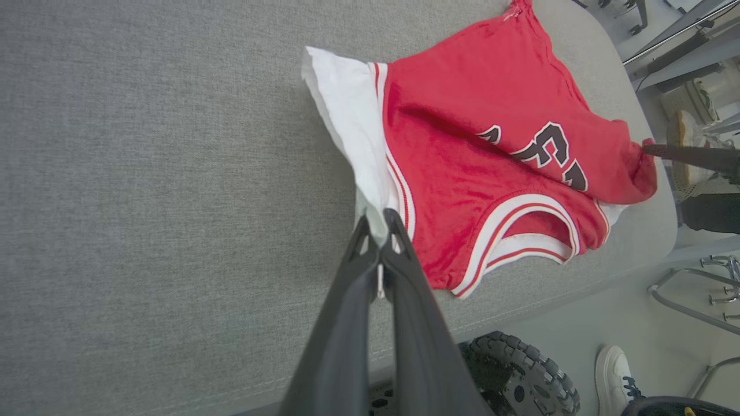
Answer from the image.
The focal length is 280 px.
16 cm: is the spot at [465, 152] farther than that from the camera?
Answer:
Yes
What's the range from the camera to the spot at [525, 203]? Roughly is fine.
Answer:
~26 cm
Along the viewing direction, how far away is the spot at [439, 204]? Roughly is fine.
Answer:
~22 cm
the depth at the spot at [101, 123]? Roughly is fine.
Answer:
~14 cm
Need to know if the spot at [351, 24] is further from the camera than the spot at [526, 98].
Answer:
No
